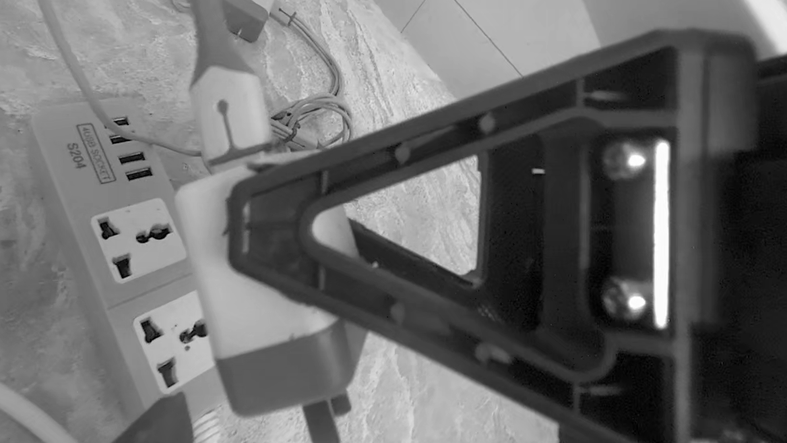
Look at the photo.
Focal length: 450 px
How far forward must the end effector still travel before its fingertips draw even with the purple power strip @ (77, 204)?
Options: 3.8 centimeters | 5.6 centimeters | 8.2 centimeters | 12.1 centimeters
12.1 centimeters
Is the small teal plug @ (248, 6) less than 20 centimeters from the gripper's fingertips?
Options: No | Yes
No
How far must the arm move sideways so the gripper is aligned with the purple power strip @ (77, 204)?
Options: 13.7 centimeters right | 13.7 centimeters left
13.7 centimeters left
